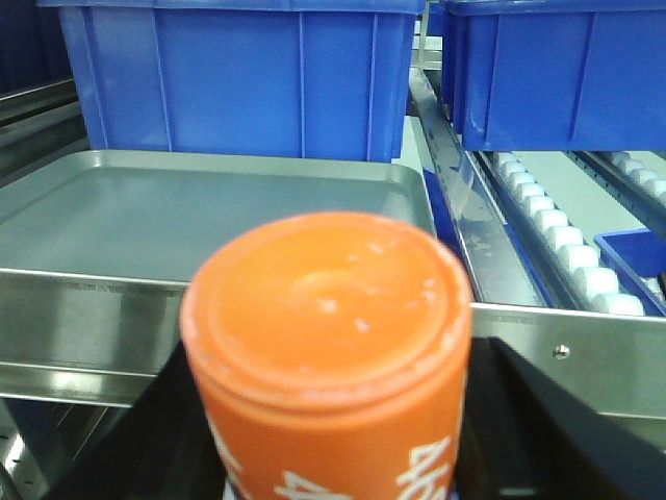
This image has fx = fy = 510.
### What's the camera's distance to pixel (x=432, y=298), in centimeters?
Pixel (x=432, y=298) sits about 7.8 centimeters away.

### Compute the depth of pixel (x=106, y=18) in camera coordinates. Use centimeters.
The camera is 46.4 centimeters from pixel (x=106, y=18).

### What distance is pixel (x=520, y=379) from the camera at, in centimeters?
Approximately 8.8 centimeters.

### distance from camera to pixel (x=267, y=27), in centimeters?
Its depth is about 46.3 centimeters.

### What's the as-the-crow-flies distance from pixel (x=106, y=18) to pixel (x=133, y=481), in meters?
That's roughly 0.488 meters.

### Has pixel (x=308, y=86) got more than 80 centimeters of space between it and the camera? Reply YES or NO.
NO

